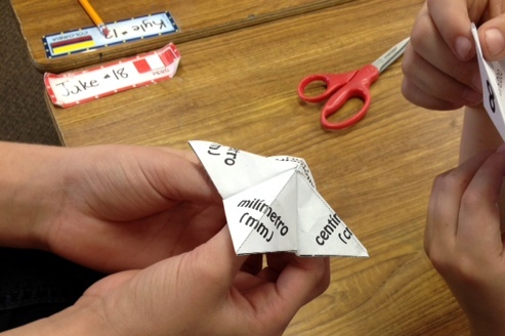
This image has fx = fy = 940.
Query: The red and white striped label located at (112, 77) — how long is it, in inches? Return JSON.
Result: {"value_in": 4.8}
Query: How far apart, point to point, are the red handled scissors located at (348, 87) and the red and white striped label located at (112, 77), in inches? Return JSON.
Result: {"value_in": 8.4}
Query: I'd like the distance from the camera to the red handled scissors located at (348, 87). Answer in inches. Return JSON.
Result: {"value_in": 33.5}
